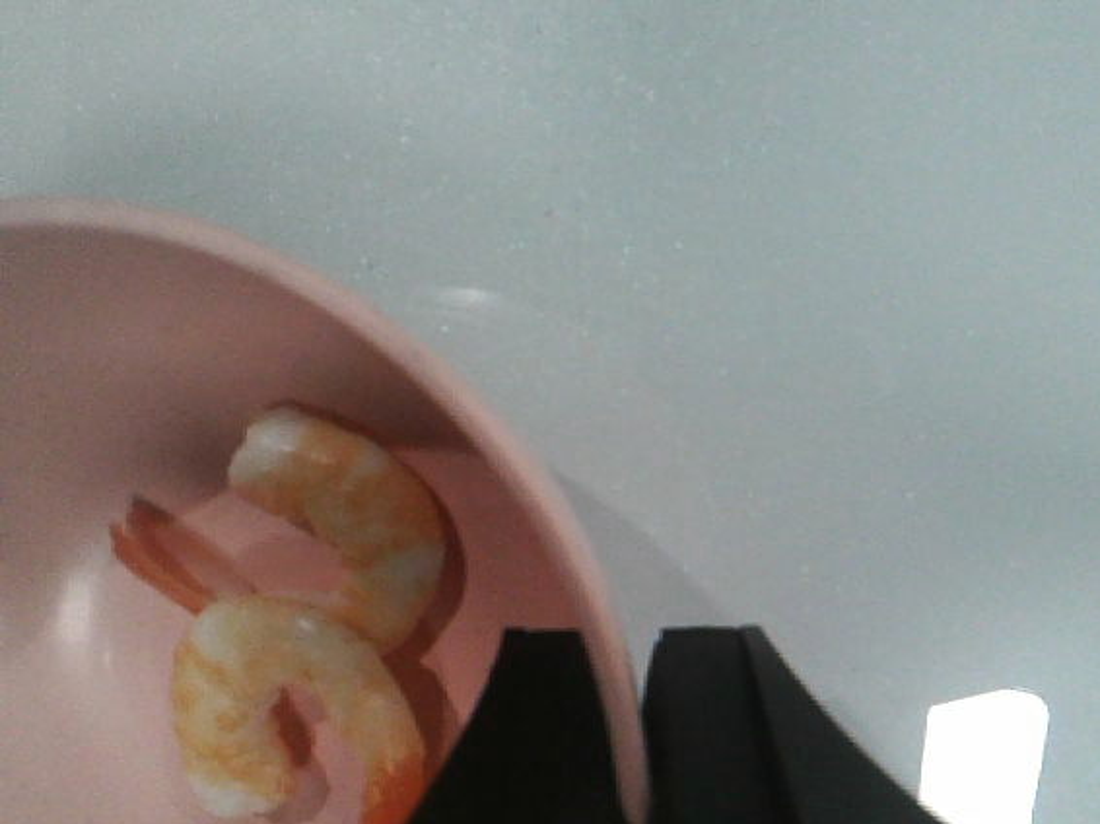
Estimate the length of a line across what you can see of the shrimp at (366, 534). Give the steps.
True size ≈ 3.7 cm
Endpoints: (268, 411), (425, 607)
Size in pixels = √((425 - 268)² + (607 - 411)²) = 251 px
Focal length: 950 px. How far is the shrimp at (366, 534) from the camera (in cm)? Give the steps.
Distance from the camera = focal length · true size / size in pixels = 950 · 3.7 / 251 = 14.0 cm
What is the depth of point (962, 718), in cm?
15.2
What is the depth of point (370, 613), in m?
0.147
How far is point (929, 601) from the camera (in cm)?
15.1
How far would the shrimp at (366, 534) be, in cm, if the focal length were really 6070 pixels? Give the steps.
Distance from the camera = focal length · true size / size in pixels = 6070 · 3.7 / 251 = 89.5 cm
